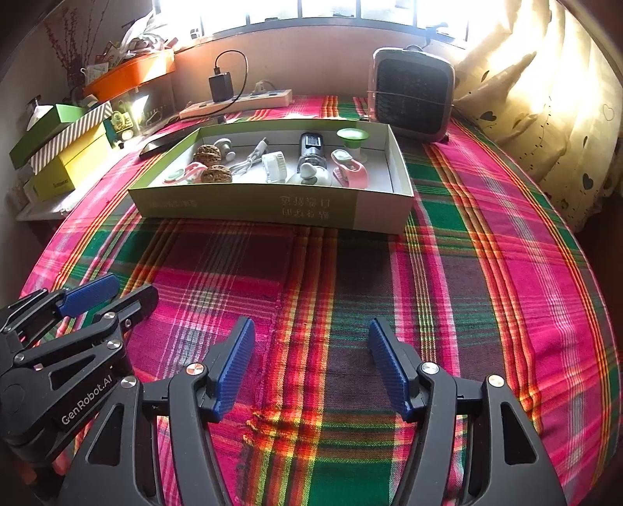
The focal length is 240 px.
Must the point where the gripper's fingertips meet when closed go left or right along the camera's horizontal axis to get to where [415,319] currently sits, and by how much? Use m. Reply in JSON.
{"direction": "right", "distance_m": 0.061}

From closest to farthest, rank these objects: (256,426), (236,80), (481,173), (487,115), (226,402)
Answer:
1. (226,402)
2. (256,426)
3. (481,173)
4. (487,115)
5. (236,80)

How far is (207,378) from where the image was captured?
6.9 centimetres

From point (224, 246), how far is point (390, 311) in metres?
0.12

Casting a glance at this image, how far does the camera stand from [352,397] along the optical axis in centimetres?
10.3

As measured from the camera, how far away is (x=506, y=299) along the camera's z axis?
5.06 inches

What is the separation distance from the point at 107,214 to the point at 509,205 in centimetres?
48.2

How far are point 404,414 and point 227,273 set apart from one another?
0.13m

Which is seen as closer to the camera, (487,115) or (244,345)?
(244,345)

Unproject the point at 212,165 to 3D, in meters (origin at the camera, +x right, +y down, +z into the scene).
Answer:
(-0.106, -0.104, 0.231)

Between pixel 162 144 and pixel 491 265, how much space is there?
0.46 metres

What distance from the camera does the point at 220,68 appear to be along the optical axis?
1.514 ft

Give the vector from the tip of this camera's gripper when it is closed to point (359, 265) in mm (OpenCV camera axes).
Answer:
(31, -34, 24)

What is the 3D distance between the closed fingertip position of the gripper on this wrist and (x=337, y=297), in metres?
0.02

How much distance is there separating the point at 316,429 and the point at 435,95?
35.5 centimetres

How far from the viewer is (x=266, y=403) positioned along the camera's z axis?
102 millimetres

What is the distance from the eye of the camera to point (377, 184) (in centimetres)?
20.8

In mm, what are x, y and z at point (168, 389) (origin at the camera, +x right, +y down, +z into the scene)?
(-46, 42, 61)

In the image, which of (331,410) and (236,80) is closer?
(331,410)

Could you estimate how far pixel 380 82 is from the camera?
24.0cm

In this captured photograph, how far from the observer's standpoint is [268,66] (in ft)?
1.50

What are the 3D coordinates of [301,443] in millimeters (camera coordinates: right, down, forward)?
(-4, 86, 89)

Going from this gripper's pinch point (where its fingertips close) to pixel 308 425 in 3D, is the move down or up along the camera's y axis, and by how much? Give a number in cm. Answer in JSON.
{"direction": "down", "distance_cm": 4.1}

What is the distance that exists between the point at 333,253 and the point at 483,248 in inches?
5.00

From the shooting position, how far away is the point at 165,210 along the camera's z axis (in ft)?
0.61

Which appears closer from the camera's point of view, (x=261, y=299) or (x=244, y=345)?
(x=244, y=345)

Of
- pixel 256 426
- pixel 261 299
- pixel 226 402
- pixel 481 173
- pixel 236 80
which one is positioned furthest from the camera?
pixel 236 80
